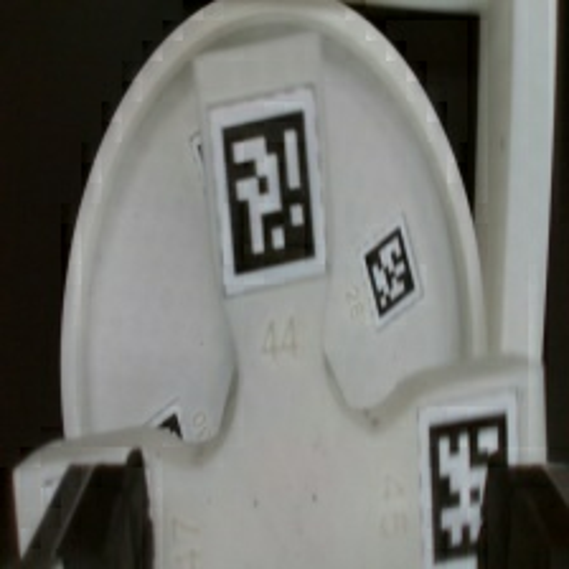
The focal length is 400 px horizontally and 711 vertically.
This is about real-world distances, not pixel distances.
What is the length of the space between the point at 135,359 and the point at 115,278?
24 millimetres

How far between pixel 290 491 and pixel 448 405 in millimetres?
40

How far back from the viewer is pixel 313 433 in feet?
0.316

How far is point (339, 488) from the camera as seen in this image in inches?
3.82

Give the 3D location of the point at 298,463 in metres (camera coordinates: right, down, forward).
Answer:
(0.002, 0.025, 0.097)

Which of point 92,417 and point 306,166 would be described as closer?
point 306,166

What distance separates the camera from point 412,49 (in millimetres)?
203

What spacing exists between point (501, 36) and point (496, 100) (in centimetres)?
1.6

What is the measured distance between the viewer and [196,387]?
0.662 ft

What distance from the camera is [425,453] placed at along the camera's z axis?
98 millimetres

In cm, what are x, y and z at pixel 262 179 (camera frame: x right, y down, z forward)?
(-0.6, -1.3, 9.4)

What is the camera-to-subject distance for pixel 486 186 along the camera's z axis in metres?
0.197

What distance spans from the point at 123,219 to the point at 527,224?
188mm

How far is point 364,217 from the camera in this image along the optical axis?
0.666 feet

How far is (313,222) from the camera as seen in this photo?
9.5 cm

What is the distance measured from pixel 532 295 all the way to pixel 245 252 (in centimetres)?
15.3

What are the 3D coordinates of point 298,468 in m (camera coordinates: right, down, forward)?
(0.002, 0.026, 0.097)

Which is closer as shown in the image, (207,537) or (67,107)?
(207,537)

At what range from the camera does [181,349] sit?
0.200 m
